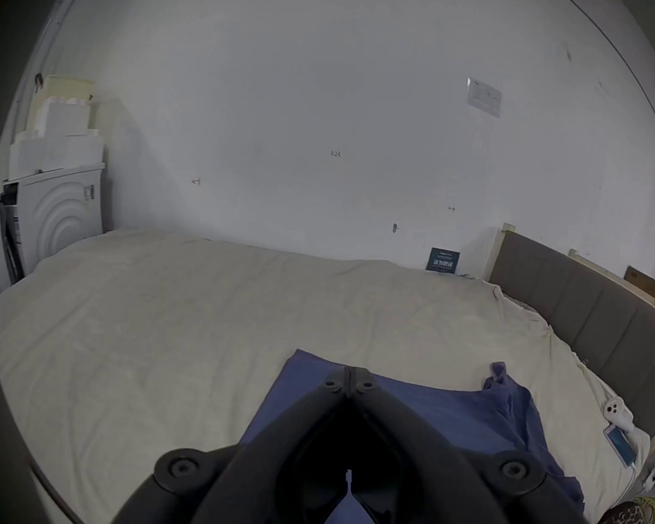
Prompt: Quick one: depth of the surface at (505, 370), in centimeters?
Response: About 43.7 cm.

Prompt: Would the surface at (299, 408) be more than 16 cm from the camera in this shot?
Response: No.

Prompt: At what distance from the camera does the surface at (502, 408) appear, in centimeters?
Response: About 33.3 cm.

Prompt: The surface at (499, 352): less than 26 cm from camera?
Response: No.

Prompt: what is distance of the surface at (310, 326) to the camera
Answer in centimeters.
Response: About 57.4 cm.

